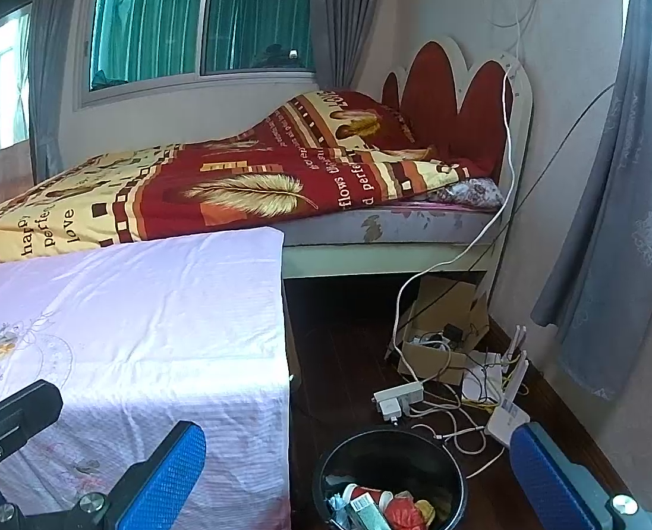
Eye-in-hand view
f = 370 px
Give an estimate of the distance between pixel [397, 421] and pixel [195, 154]. [cm] Tell me briefly.
Roughly 127.9 centimetres in a straight line.

Give me the depth of the router. [cm] Answer in a sentence. It may not be in the frame, in which case answer "NOT_FOUND".
I'd say 82.4 centimetres.

Point to a greenish packet. It may not be in the frame, in which case answer "NOT_FOUND".
[371, 516]

If you stretched a string from pixel [53, 222] straight to the power strip at pixel [399, 398], how long would it be? [cm] Tell me briefly. It may not be in the frame, in which case answer "NOT_FOUND".
About 107.3 centimetres apart.

